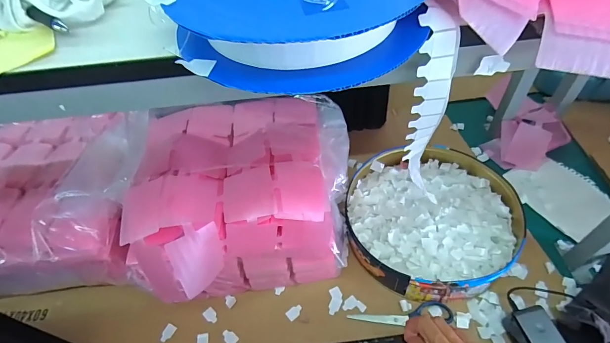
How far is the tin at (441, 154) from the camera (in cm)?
64.8
